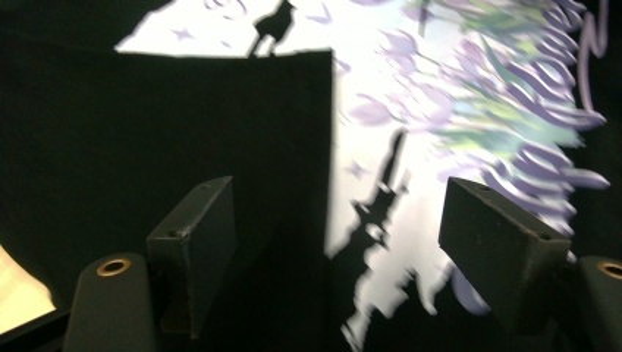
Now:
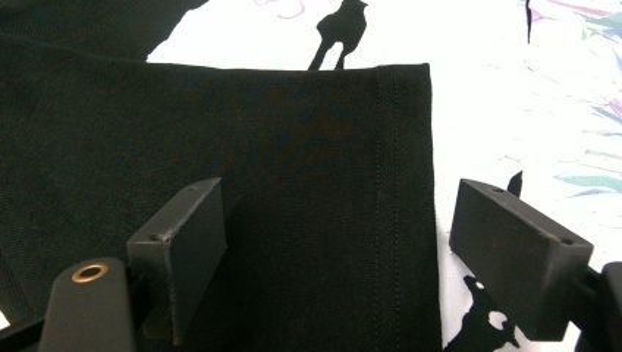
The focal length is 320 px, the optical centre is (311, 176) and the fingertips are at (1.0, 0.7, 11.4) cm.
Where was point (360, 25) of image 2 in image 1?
[286, 21]
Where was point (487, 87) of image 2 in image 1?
[383, 68]
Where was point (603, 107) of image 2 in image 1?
[471, 81]
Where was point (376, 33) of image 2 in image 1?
[299, 28]
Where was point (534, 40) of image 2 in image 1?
[426, 33]
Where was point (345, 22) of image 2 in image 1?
[276, 20]
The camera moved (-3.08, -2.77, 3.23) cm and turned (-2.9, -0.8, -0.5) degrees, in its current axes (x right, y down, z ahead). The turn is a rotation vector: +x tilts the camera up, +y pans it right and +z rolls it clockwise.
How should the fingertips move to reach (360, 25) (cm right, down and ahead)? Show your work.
Match in image 1: (286, 21)
Lens distortion: small
Corrected for the turn = (286, 21) rotated by (2.9, 0.8, 0.5) degrees = (291, 0)
Disparity in x = 291 - 360 = -69 px
Pixels from centre = 291 - 311 = -20 px
Depth = (focal length * move right - pixels from centre * move ahead) / disparity = (320 * (-3.08) - (-20) * 3.23) / (-69) = (-985.6 - (-64.6)) / (-69) = -921 / (-69) = 13.3 cm
Right of the camera = (x - centre x) * depth / focal length = (360 - 311) * 13.3 / 320 = 2.0 cm
Down from the camera = (y - centre y) * depth / focal length = (25 - 176) * 13.3 / 320 = -6.3 cm
Offset = (right, down, depth) - fingertips = (2.0, -6.3, 13.3) - (1.0, 0.7, 11.4) = (1.0, -7.0, 1.9) cm
Between the fingers? no
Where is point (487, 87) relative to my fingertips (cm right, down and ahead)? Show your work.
Match in image 1: (383, 68)
Lens distortion: small
Corrected for the turn = (383, 68) rotated by (2.9, 0.8, 0.5) degrees = (390, 50)
Disparity in x = 390 - 487 = -97 px
Pixels from centre = 390 - 311 = 79 px
Depth = (focal length * move right - pixels from centre * move ahead) / disparity = (320 * (-3.08) - 79 * 3.23) / (-97) = (-985.6 - 255.17) / (-97) = -1240.77 / (-97) = 12.8 cm
Right of the camera = (x - centre x) * depth / focal length = (487 - 311) * 12.8 / 320 = 7.0 cm
Down from the camera = (y - centre y) * depth / focal length = (87 - 176) * 12.8 / 320 = -3.6 cm
Offset = (right, down, depth) - fingertips = (7.0, -3.6, 12.8) - (1.0, 0.7, 11.4) = (6.0, -4.3, 1.4) cm
Between the fingers? no
